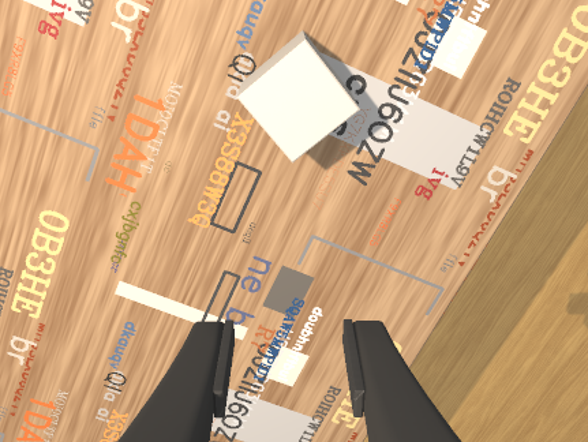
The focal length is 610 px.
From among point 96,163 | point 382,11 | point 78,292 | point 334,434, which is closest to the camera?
point 382,11

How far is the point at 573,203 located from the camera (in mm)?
1192

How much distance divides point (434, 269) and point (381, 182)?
7.7cm

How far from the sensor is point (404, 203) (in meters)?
0.413

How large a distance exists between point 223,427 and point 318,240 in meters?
0.178

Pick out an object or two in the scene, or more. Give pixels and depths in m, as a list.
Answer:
- block (298,97): 0.336 m

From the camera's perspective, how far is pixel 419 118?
39.1 centimetres

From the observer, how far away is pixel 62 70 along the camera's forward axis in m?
0.375

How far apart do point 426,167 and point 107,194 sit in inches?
8.33

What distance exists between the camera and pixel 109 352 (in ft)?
1.493

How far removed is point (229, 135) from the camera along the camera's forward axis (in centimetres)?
39.3

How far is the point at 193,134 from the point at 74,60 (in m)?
0.083

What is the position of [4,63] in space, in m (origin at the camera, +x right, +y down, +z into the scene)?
(-0.176, -0.096, 0.373)

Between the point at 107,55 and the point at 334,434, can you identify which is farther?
the point at 334,434

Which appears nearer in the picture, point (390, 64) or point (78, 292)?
point (390, 64)

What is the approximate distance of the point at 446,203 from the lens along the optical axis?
0.414 meters

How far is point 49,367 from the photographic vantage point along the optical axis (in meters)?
0.459

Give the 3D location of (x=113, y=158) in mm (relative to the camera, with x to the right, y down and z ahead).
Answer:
(-117, -40, 397)
